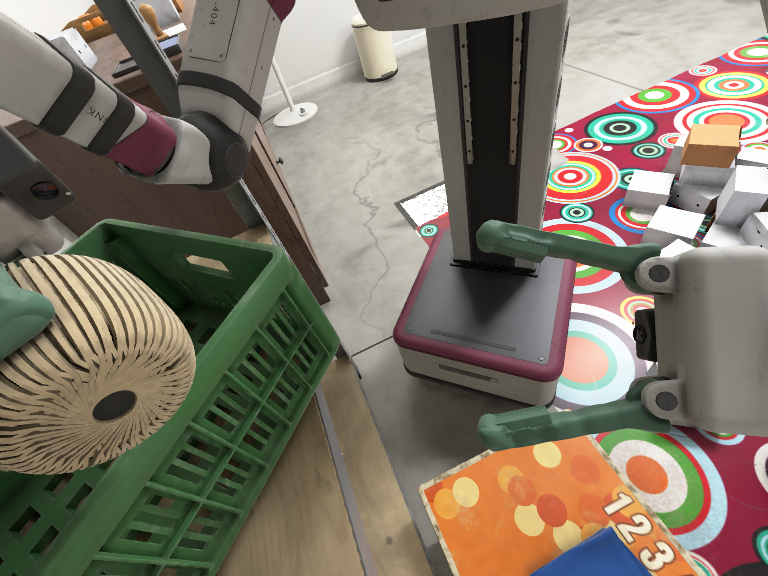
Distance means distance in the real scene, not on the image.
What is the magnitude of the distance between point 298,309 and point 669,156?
1.662 m

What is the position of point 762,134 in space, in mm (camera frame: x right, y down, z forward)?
(1421, -576, 1344)

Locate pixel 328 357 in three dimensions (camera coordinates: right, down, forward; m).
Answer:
(-0.064, 0.081, 0.415)

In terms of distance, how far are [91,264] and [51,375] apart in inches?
2.28

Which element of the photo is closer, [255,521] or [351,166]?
[255,521]

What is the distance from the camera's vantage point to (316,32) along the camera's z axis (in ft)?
8.095

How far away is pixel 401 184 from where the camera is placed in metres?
1.685

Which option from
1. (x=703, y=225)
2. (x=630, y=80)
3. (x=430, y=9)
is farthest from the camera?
(x=630, y=80)

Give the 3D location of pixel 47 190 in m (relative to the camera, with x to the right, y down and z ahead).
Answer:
(-0.174, -0.050, 0.185)

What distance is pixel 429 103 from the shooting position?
2150 millimetres

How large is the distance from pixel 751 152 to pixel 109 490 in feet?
5.608

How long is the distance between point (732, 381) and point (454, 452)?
2.701ft

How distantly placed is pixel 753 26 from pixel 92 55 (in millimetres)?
2910

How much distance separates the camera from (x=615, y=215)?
1.260 metres

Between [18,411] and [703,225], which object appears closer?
[18,411]

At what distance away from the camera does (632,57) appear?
6.352 feet

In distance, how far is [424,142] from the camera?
6.160 ft

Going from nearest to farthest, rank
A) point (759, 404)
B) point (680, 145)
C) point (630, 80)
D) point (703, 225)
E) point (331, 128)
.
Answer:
point (759, 404) → point (703, 225) → point (680, 145) → point (630, 80) → point (331, 128)

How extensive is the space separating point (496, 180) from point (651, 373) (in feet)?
2.022

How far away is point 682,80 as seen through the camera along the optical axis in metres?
1.687

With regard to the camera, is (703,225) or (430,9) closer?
(430,9)

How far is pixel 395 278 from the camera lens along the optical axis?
131.5cm

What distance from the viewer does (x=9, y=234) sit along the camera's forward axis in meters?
0.186
